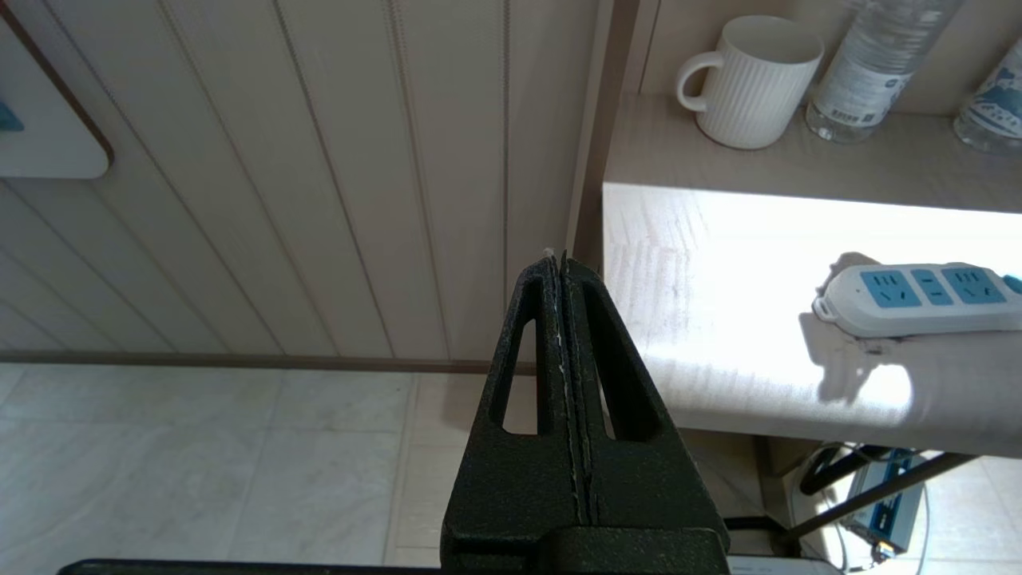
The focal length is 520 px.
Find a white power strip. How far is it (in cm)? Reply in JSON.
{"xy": [913, 298], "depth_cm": 39.0}
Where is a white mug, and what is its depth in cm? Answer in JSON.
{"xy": [764, 61], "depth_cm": 46.2}
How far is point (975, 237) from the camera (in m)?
0.451
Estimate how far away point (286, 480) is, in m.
1.055
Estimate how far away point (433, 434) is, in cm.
109.8
